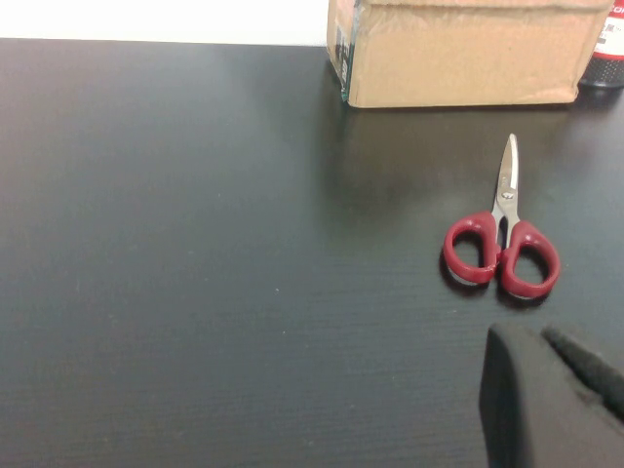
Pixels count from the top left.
(1) Give me the depth of the spot at <82, 101>. Answer in millimeters. Leave out the unit.
Solution: 444
(2) Give me the depth of the spot at <610, 271>. Answer in millimeters. Leave out the unit.
Solution: 348
(3) Give me the depth of the spot at <494, 199>. Answer in millimeters. Leave out the unit.
Solution: 388
